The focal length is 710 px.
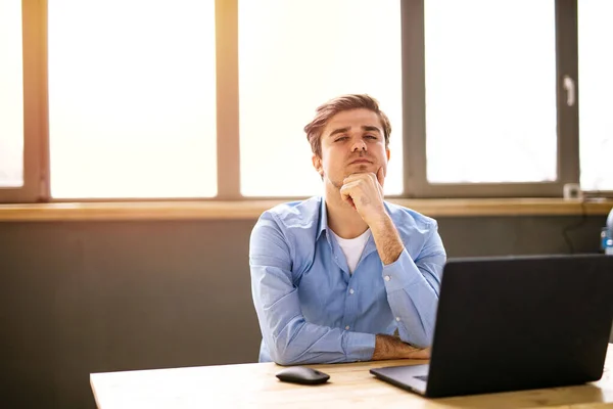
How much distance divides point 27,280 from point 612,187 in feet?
8.77

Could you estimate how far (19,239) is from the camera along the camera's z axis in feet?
8.74

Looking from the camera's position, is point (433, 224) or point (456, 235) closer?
point (433, 224)

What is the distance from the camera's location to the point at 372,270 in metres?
1.99

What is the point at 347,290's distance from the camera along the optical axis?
197 centimetres

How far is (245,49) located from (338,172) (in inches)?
43.3

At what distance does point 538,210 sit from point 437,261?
132 cm

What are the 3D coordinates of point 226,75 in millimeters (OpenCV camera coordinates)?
(-332, -536, 2941)

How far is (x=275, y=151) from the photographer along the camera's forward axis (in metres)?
3.04

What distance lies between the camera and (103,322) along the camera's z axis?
8.99 feet

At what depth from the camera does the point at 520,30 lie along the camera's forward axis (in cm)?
339

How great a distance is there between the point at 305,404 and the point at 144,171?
1.88m

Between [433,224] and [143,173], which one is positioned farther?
[143,173]

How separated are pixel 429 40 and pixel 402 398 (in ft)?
7.68

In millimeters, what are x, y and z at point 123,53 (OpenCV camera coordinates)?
(-740, -608, 2863)

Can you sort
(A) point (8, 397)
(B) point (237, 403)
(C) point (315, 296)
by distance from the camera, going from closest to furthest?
(B) point (237, 403) → (C) point (315, 296) → (A) point (8, 397)

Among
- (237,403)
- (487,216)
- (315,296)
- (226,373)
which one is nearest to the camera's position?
(237,403)

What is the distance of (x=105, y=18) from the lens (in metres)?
2.85

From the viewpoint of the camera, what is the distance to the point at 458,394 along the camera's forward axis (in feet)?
4.01

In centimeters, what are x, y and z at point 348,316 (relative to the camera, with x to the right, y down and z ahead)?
(12, 31, 198)

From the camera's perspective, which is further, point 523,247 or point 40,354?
point 523,247

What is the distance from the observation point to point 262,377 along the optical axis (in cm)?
141

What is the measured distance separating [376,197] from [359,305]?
0.99 ft
